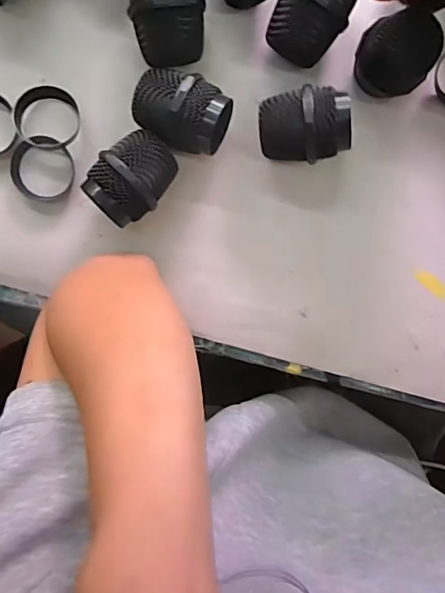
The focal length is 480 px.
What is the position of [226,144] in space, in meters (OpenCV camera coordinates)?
(0.003, -0.108, 0.338)

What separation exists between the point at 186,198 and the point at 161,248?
0.135ft

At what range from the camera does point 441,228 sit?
0.359 meters

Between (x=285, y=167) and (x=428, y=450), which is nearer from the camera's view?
(x=285, y=167)

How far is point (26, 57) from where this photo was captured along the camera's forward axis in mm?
331

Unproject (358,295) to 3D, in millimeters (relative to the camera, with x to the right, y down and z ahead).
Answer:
(102, -1, 360)

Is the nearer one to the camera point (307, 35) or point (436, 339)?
point (307, 35)

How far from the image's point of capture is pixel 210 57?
333 millimetres

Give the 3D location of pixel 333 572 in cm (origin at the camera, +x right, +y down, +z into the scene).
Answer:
(7.7, 19.1, 33.4)

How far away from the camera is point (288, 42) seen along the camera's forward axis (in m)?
0.312

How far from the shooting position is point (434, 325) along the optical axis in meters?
0.372

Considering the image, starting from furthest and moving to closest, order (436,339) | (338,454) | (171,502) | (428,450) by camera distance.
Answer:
1. (428,450)
2. (338,454)
3. (436,339)
4. (171,502)

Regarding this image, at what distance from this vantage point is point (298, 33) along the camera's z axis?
0.990 ft

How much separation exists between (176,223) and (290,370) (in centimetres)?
14.3

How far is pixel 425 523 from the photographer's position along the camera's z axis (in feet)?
1.083

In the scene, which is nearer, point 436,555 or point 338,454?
point 436,555

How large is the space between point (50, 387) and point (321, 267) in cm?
20.4

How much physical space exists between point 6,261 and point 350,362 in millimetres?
270

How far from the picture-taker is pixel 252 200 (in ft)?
1.146

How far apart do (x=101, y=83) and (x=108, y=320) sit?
19.7 cm

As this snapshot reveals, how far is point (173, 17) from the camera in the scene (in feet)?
0.974

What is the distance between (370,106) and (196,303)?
7.43 inches

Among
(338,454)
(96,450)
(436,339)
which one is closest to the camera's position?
(96,450)
